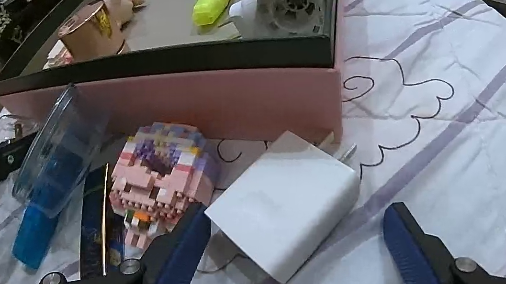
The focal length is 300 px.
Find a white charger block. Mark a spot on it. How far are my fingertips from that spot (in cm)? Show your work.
Where the fingertips would meet: at (297, 213), depth ≈ 12.9 cm
White charger block: at (281, 209), depth ≈ 10.4 cm
Ahead = object depth − fingertip depth = 10.4 − 12.9 = -2.5 cm
Right of the fingertips ≈ -0.6 cm
Down from the fingertips ≈ -0.9 cm
Straight-line distance = √(ahead² + right² + down²) = √((-2.5)² + (-0.6)² + (-0.9)²) = 2.7 cm
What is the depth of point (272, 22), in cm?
16.3
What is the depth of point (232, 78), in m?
0.115
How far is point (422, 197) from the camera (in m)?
0.116
